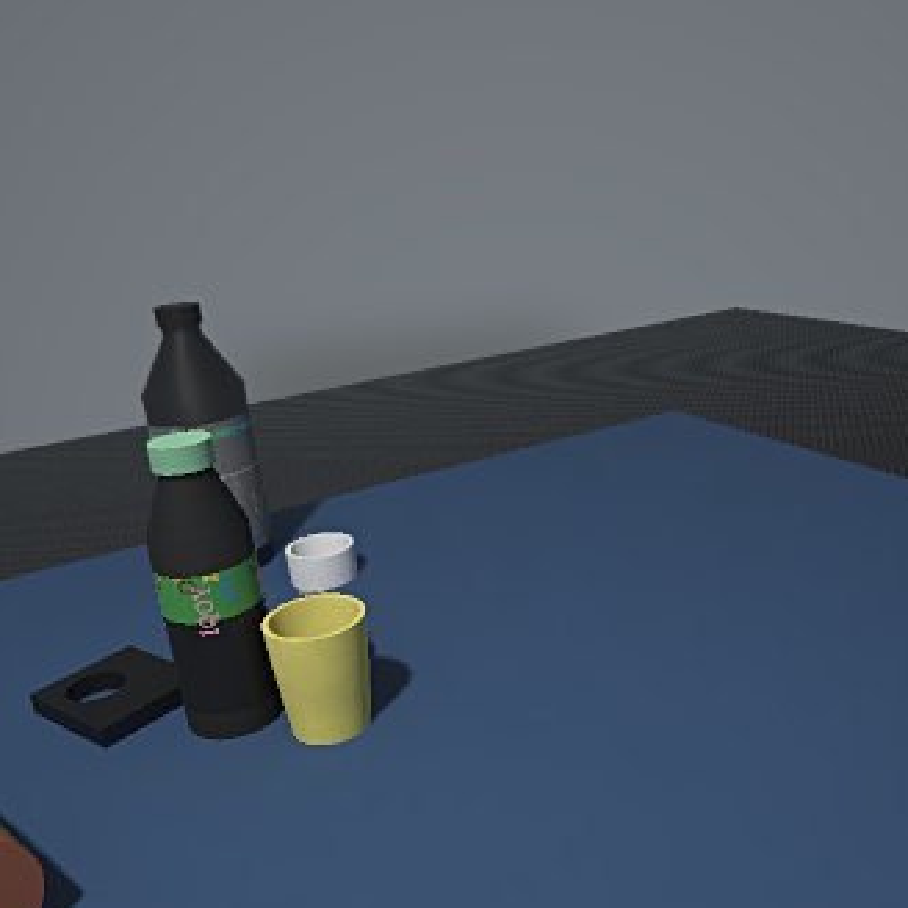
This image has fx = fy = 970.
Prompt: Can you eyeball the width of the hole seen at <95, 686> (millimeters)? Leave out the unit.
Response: 31

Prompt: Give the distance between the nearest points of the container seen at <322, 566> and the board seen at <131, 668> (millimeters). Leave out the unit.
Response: 118

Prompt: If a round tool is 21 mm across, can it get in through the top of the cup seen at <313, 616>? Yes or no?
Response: yes

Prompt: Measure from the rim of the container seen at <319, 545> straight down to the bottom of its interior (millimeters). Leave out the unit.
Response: 18

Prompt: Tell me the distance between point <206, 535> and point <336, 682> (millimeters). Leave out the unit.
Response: 94

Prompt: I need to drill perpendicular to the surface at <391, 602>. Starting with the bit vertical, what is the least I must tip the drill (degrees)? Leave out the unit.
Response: 0

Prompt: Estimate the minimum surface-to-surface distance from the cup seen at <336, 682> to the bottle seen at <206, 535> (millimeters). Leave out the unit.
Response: 6

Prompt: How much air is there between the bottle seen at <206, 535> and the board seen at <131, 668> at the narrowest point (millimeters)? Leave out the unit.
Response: 9

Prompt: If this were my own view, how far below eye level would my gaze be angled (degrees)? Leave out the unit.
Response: 17

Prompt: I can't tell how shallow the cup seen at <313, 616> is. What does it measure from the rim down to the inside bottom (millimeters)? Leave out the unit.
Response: 59

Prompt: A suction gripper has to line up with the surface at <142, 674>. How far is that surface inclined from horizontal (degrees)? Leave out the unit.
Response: 0

